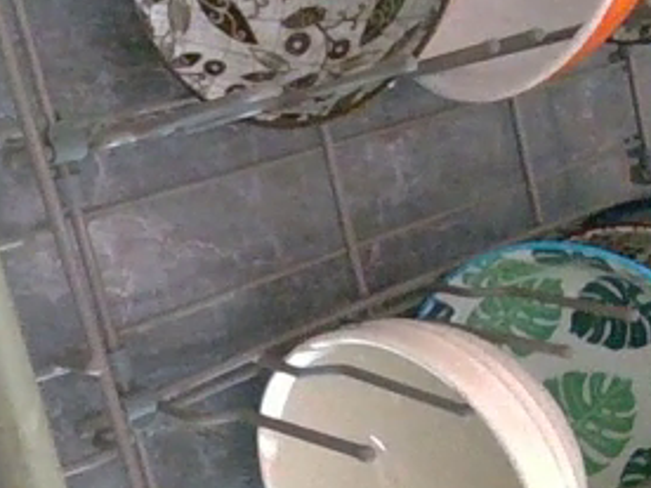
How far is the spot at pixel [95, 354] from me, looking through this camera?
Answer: Somewhere near 31.6 centimetres.
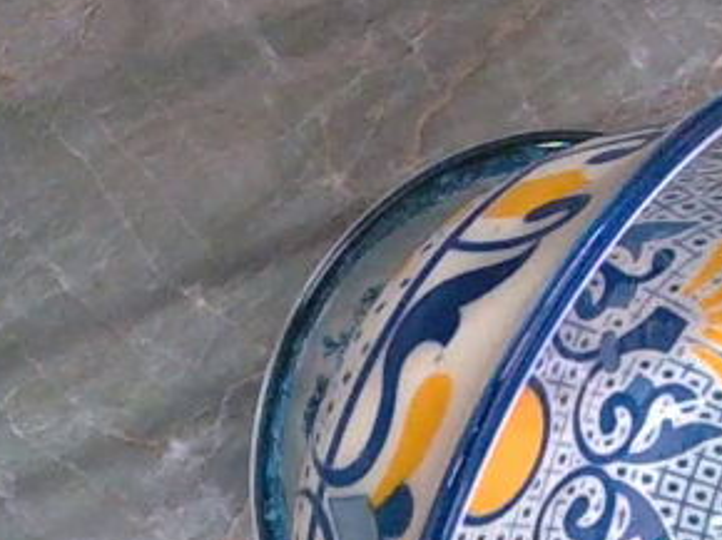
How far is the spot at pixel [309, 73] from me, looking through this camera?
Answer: Somewhere near 21.4 centimetres.
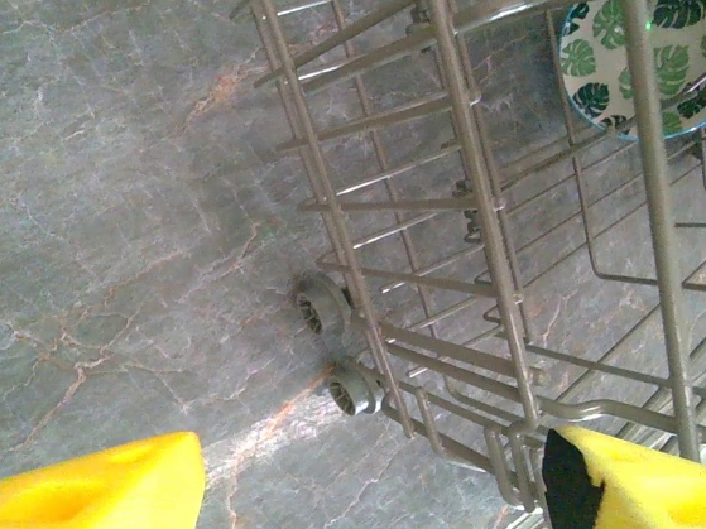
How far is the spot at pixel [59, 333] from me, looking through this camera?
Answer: Somewhere near 22.3 centimetres.
